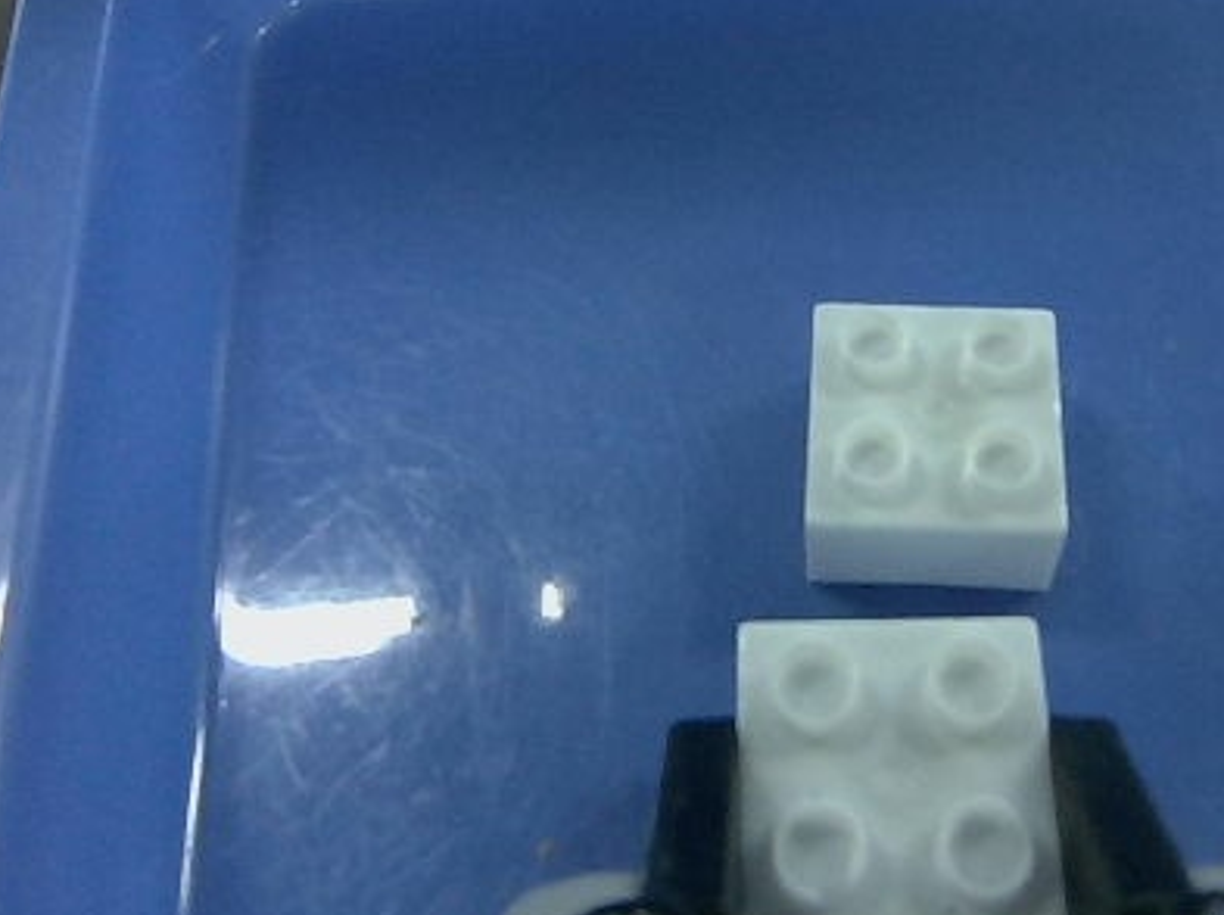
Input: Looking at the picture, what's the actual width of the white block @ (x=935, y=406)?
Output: Approx. 3 cm
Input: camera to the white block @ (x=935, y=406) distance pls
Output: Approx. 19 cm
